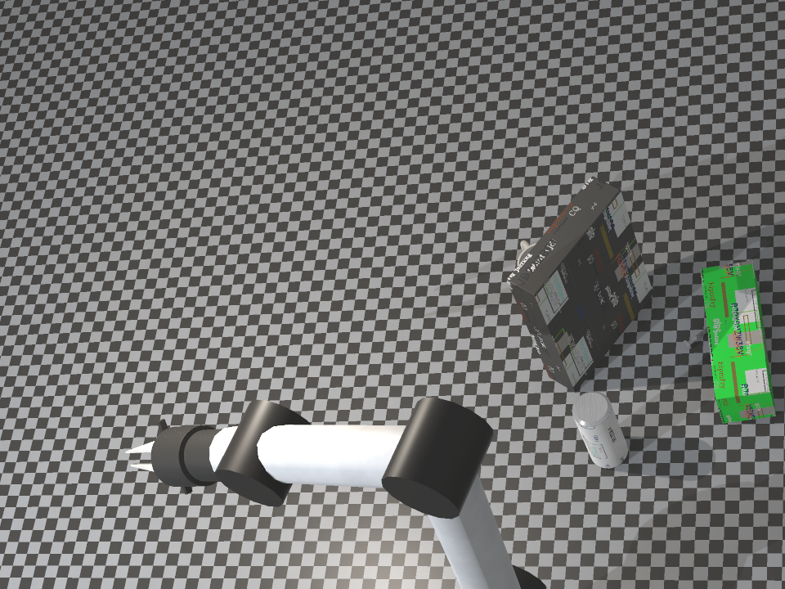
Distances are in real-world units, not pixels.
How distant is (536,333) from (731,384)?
0.27 meters

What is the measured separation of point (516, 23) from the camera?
3.00m

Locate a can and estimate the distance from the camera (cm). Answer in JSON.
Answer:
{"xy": [600, 429], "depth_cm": 242.5}

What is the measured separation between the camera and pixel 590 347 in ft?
8.44

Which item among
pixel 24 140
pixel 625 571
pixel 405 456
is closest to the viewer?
pixel 405 456

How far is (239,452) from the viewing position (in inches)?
83.64

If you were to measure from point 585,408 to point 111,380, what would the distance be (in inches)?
32.04

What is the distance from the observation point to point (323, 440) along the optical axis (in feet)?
6.65

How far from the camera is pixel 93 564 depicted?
2.68 m

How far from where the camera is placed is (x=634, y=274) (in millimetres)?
2574

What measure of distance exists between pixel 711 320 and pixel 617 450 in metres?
0.22

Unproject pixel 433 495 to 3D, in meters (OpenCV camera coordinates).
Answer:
(0.042, 0.206, 1.867)

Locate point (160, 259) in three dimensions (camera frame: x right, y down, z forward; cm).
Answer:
(-37.6, -5.6, 294.9)

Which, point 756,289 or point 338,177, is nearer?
point 756,289

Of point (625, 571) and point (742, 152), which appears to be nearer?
point (625, 571)

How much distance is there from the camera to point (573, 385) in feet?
8.48

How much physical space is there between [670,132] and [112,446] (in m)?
0.98

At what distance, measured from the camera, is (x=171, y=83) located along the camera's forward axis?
124.02 inches
